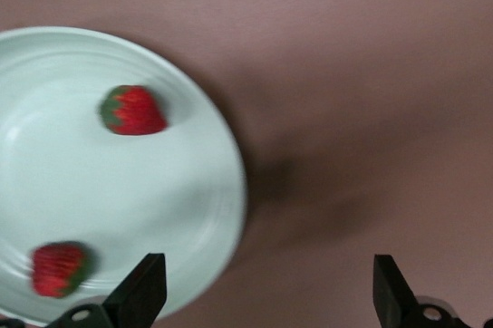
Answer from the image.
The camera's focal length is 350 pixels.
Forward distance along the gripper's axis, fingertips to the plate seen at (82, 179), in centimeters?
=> Approximately 6.9 centimeters
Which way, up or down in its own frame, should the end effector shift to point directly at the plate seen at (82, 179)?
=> Up
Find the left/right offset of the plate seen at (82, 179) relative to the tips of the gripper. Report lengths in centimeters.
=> Left 12.9 centimeters
